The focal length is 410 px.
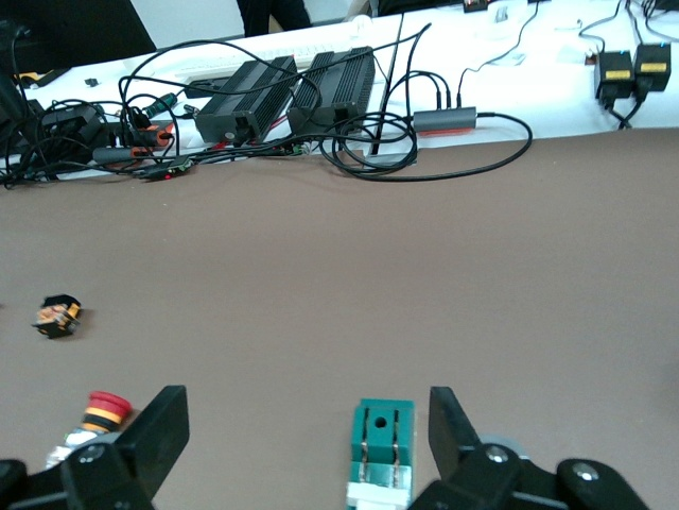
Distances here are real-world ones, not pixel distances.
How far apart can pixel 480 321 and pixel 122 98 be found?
0.738 metres

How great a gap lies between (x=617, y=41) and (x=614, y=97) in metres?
0.235

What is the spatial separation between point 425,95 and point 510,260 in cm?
39.8

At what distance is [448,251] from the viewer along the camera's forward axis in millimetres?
460

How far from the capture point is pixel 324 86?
27.99 inches

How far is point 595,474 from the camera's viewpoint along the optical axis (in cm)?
9.5

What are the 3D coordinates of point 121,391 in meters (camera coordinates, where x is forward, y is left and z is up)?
(0.413, 0.224, -0.133)

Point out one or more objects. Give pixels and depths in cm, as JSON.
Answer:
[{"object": "switch", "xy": [382, 447], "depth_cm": 28.3}]

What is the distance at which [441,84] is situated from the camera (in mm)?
667

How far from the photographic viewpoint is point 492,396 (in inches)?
13.34

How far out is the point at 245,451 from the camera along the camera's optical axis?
1.138 ft

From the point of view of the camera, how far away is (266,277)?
486mm

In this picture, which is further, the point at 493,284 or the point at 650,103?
the point at 650,103

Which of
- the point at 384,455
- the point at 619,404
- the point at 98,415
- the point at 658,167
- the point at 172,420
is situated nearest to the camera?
the point at 172,420

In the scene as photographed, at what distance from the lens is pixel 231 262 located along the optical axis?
1.692 ft

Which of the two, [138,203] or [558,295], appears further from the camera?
[138,203]

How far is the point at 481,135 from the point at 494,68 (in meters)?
0.258

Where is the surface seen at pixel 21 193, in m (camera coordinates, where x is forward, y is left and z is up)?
(0.764, 0.602, 0.123)
